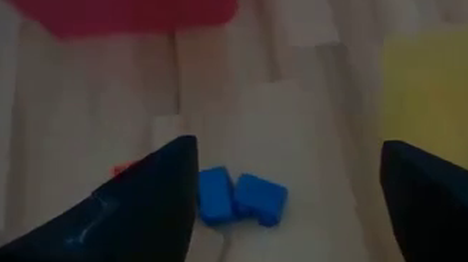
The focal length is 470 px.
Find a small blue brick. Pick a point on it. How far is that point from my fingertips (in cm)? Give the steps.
Where the fingertips would meet: pixel (295, 155), depth ≈ 10.9 cm
Small blue brick: pixel (239, 196), depth ≈ 29.7 cm
Ahead = object depth - fingertip depth = 29.7 - 10.9 = 18.8 cm
Right of the fingertips ≈ -1.7 cm
Down from the fingertips ≈ 5.8 cm
Total distance = sqrt(ahead^2 + right^2 + down^2) = sqrt(18.8^2 + (-1.7)^2 + 5.8^2) = 19.7 cm
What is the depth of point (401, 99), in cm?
35.3
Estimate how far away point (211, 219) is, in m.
0.297
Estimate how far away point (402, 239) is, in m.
0.094
